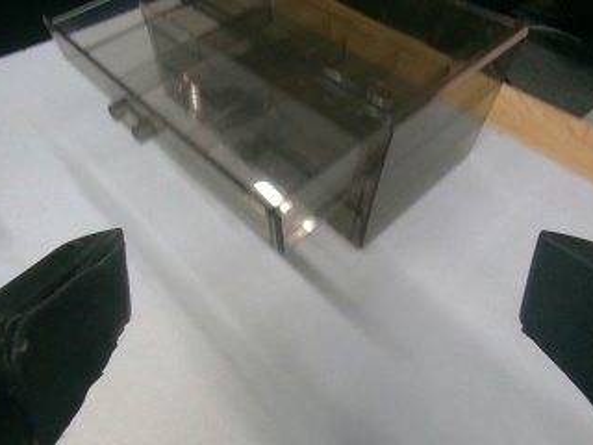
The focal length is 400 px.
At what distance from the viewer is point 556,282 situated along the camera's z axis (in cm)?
8.0

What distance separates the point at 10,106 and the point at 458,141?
37.9 cm

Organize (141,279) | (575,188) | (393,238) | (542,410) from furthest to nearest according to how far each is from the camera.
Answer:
(575,188) → (393,238) → (141,279) → (542,410)

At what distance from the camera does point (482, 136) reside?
33.8cm

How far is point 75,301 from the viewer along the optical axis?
66mm

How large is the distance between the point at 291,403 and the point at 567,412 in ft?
0.47

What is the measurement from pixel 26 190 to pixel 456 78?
0.30m

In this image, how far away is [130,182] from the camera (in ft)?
0.98

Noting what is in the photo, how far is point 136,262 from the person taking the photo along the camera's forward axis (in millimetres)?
258

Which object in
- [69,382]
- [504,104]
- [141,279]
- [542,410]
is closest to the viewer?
[69,382]

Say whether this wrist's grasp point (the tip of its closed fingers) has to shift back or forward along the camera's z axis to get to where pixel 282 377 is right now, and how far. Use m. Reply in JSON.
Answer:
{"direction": "forward", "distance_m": 0.105}

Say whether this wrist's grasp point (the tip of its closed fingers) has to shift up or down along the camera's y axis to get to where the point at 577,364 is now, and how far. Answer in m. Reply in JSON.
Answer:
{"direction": "down", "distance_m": 0.018}

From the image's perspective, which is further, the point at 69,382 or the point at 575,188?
the point at 575,188

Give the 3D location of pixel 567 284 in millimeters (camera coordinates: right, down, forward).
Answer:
(51, 12, 78)

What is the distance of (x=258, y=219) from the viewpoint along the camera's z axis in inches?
6.93

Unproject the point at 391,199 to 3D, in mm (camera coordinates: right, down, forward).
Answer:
(58, -14, 248)

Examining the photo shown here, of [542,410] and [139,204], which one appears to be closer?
[542,410]

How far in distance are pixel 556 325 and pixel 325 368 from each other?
0.514 feet

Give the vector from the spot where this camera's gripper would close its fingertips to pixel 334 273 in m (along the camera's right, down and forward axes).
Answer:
(0.019, 0.024, 0.144)

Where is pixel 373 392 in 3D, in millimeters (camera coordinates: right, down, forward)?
(41, 90, 214)

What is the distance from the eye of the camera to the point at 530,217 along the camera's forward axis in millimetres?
287

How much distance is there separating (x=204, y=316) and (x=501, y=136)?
276 mm

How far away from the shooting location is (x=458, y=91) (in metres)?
0.22

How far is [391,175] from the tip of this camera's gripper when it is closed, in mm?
124

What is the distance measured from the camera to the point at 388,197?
0.794 ft

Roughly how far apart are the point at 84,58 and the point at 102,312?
0.22 metres
